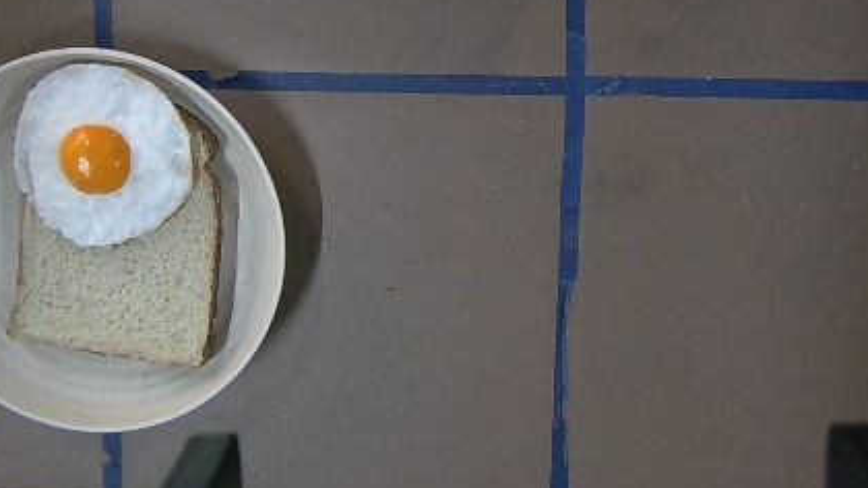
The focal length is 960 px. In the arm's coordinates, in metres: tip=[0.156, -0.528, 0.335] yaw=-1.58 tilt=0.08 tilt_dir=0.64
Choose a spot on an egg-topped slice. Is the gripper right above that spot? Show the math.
Egg-topped slice: pixel (102, 156)
Going straight down, the gripper lands at: (515, 185)
Error right in the picture: about -0.204 m
Error up in the picture: about 0.022 m
Picture right, in the arm's axes = (cos(yaw), sin(yaw)) = (cos(-1.58), sin(-1.58)) = (-0.009, -1.000)
Picture up, in the arm's axes = (-sin(yaw), cos(yaw)) = (1.000, -0.009)
Move = error right * picture right + error up * picture up = -0.204 * (-0.009, -1.000) + 0.022 * (1.000, -0.009) = (0.024, 0.204) m
Target = tip + move = (0.156, -0.528) + (0.024, 0.204) = (0.180, -0.324) m
Length of the move = sqrt(0.024^2 + 0.204^2) = 0.205 m
Lined up (within 0.02 m)? 0.205 >= 0.02, so no
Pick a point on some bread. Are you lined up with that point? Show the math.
Bread: pixel (133, 298)
Going straight down, the gripper lands at: (515, 185)
Error right in the picture: about -0.199 m
Error up in the picture: about -0.054 m
Picture right, in the arm's axes = (cos(yaw), sin(yaw)) = (cos(-1.58), sin(-1.58)) = (-0.009, -1.000)
Picture up, in the arm's axes = (-sin(yaw), cos(yaw)) = (1.000, -0.009)
Move = error right * picture right + error up * picture up = -0.199 * (-0.009, -1.000) + (-0.054) * (1.000, -0.009) = (-0.052, 0.199) m
Target = tip + move = (0.156, -0.528) + (-0.052, 0.199) = (0.104, -0.329) m
Length of the move = sqrt((-0.052)^2 + 0.199^2) = 0.206 m
Lined up (within 0.02 m)? 0.206 >= 0.02, so no
